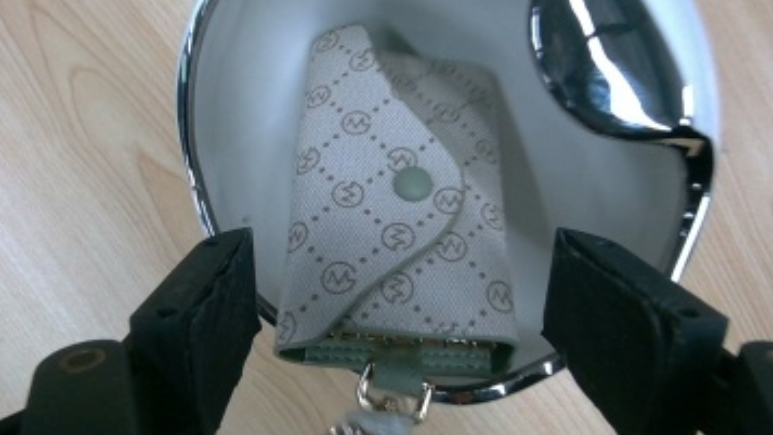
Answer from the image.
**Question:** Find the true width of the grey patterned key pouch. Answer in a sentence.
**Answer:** The grey patterned key pouch measures 5.2 cm across.

